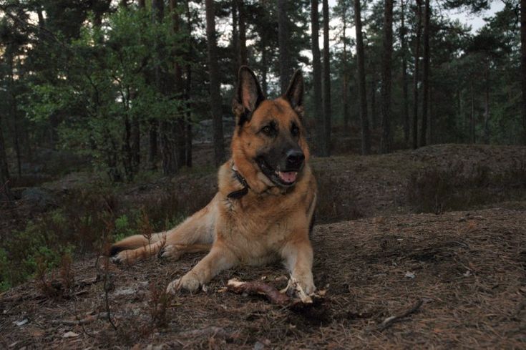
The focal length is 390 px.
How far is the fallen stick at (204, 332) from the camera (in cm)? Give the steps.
Opposite edges: (178, 334), (238, 333)
True size ~ 35.2 cm
Size in the image = sqrt((238 - 178)**2 + (334 - 333)**2) = 60 px
Distance = focal length * true size / size in the image = 390 * 35.2 / 60 = 228.8 cm
